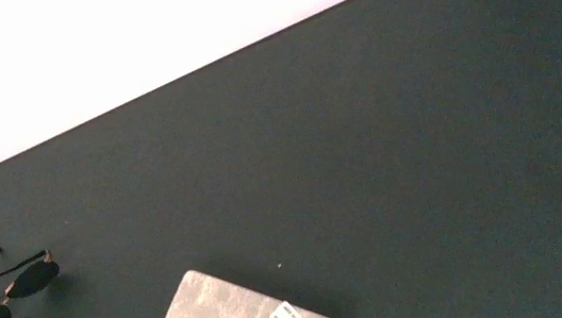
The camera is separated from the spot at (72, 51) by 60.4 cm.
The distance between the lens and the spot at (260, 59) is 62.3 cm.
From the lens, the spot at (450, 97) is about 49.7 cm away.
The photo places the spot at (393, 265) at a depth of 42.6 cm.
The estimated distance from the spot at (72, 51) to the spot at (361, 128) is 39.8 cm.
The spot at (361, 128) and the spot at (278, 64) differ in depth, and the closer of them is the spot at (361, 128).
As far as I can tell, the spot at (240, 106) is 58.7 cm from the camera.
